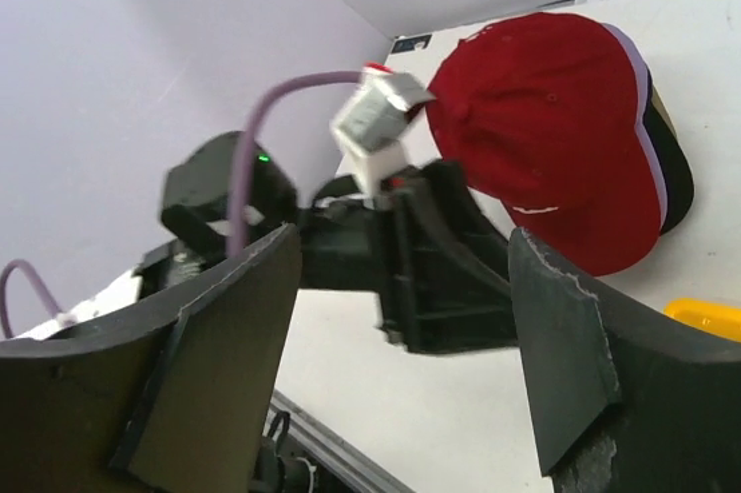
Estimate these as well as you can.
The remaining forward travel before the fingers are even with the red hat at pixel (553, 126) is 22 cm.
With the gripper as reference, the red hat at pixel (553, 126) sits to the right.
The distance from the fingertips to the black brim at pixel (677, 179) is 43 cm.
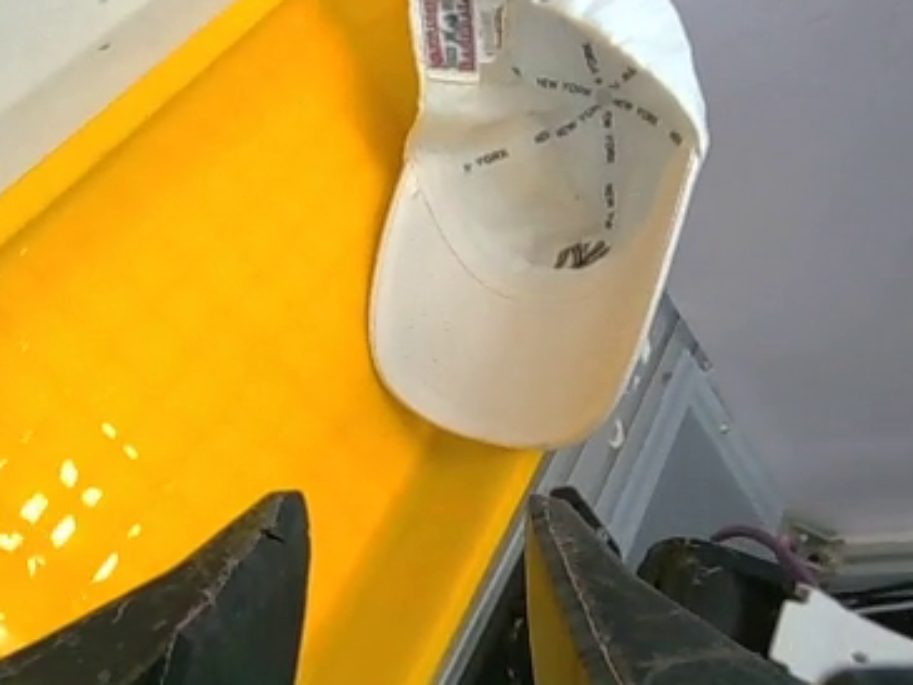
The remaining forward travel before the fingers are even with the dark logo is 31 cm.
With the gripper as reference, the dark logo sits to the right.
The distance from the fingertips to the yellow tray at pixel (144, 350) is 28 cm.
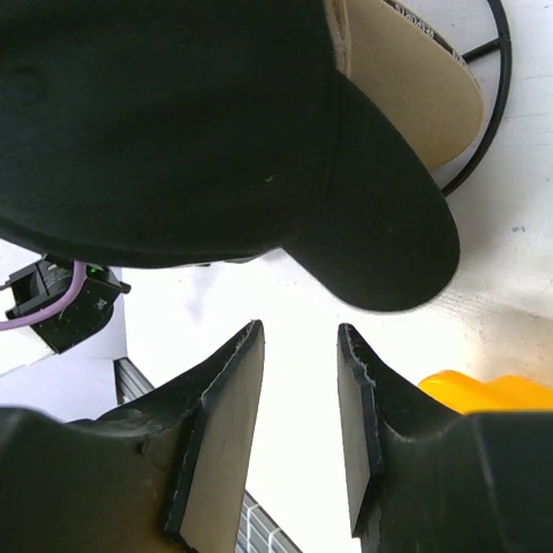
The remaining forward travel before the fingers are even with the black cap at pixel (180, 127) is 4 cm.
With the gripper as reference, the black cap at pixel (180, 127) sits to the left.
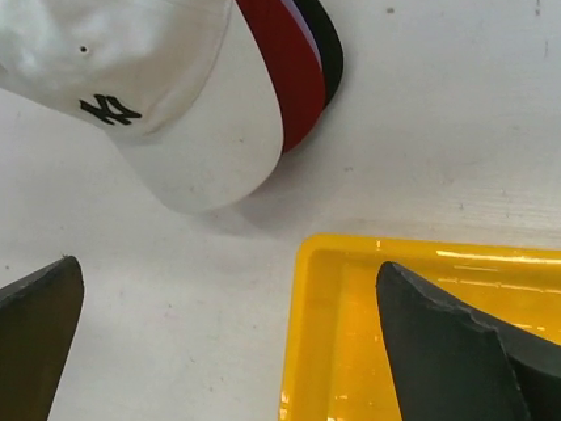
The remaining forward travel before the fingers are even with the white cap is 17 cm.
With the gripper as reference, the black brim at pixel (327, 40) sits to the right.
